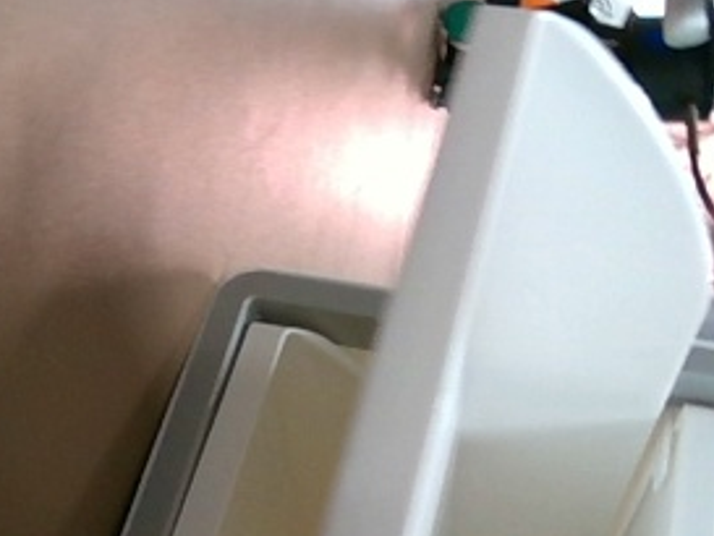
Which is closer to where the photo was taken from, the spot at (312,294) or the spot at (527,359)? The spot at (527,359)
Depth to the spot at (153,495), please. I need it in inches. Approximately 10.9 in
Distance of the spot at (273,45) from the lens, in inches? Approximately 13.1 in
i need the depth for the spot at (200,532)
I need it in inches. Approximately 10.8 in
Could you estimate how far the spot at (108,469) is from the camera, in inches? Approximately 10.0 in
